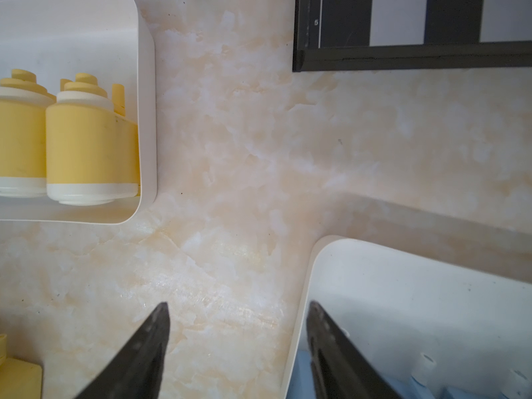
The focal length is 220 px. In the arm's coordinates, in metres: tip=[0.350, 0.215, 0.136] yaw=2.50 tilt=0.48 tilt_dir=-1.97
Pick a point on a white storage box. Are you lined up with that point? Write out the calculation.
White storage box: at (53, 38)
Where the gripper would land: (255, 248)
Offset right in the picture ~ -0.217 m
Offset up in the picture ~ 0.204 m
Picture right, in the arm's axes = (cos(yaw), sin(yaw)) = (cos(2.50), sin(2.50)) = (-0.801, 0.598)
Picture up, in the arm's axes = (-sin(yaw), cos(yaw)) = (-0.598, -0.801)
Move = offset right * picture right + offset up * picture up = -0.217 * (-0.801, 0.598) + 0.204 * (-0.598, -0.801) = (0.052, -0.293) m
Target = tip + move = (0.350, 0.215) + (0.052, -0.293) = (0.402, -0.078) m
Distance to move = sqrt(0.052**2 + (-0.293)**2) = 0.298 m
Lined up (within 0.02 m)? 0.298 >= 0.02, so no
